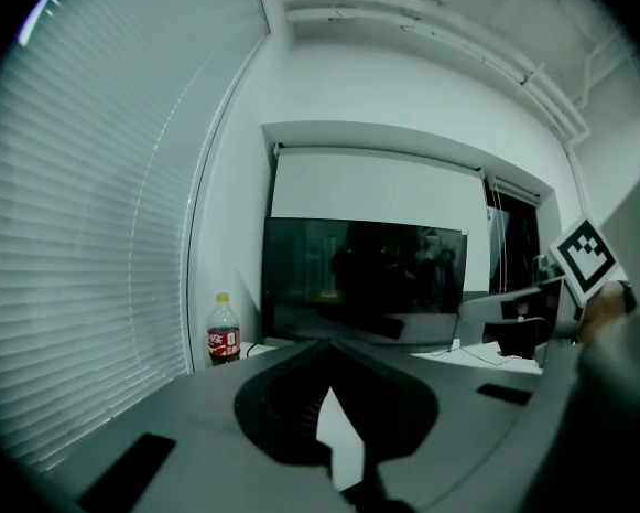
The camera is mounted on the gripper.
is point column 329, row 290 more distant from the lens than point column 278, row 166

No.

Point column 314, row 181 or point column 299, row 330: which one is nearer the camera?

Point column 299, row 330.

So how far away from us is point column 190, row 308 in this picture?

404 mm.

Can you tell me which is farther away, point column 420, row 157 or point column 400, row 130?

Point column 420, row 157.

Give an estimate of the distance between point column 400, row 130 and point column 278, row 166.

673 mm.

